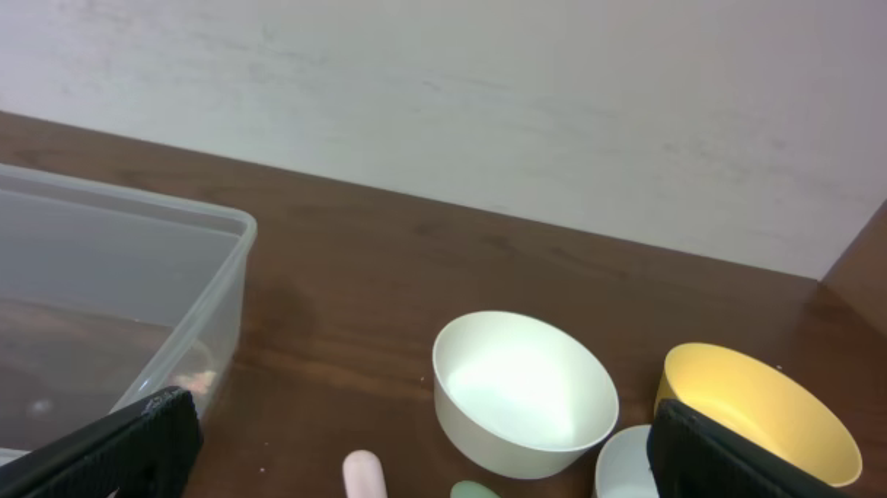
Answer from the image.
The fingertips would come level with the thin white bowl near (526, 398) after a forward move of 19.7 cm.
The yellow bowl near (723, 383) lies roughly 36.8 cm from the fingertips.
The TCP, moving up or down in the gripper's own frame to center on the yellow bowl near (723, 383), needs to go 16.9 cm down.
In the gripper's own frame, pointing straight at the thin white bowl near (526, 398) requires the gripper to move down.
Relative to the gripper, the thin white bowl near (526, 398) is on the right.
